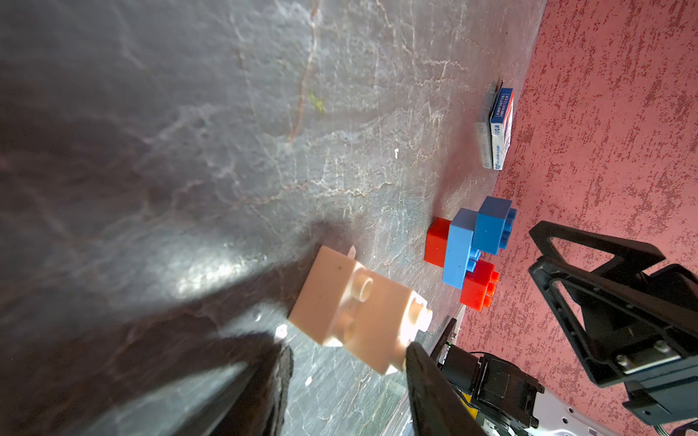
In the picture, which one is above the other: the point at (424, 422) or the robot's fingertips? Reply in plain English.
In the picture, the robot's fingertips are above the point at (424, 422).

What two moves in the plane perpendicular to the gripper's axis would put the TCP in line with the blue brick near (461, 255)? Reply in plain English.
In the gripper's frame, pointing the fingers straight at the blue brick near (461, 255) calls for a shift of 10.0 centimetres to the right and 3.7 centimetres down.

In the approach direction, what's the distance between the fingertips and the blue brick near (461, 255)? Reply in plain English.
Moving straight along its axis, the tool tip reaches the level of the blue brick near (461, 255) after 11.5 centimetres.

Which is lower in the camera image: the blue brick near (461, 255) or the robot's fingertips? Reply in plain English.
In the camera image, the robot's fingertips appear lower than the blue brick near (461, 255).

